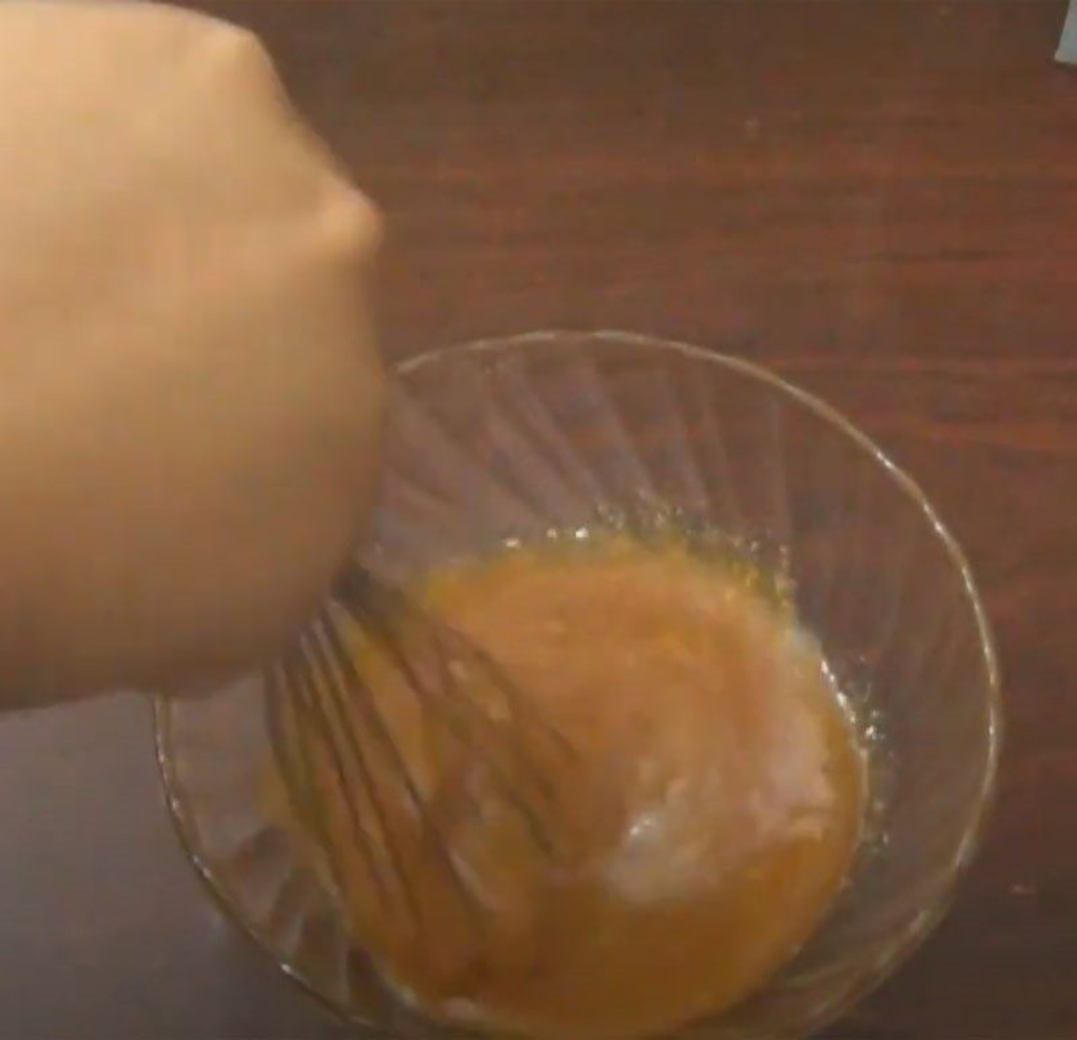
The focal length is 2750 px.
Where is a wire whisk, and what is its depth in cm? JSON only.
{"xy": [415, 762], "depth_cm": 68.8}
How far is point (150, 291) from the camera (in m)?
0.488
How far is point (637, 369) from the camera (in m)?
0.720
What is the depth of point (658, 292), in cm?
78.7
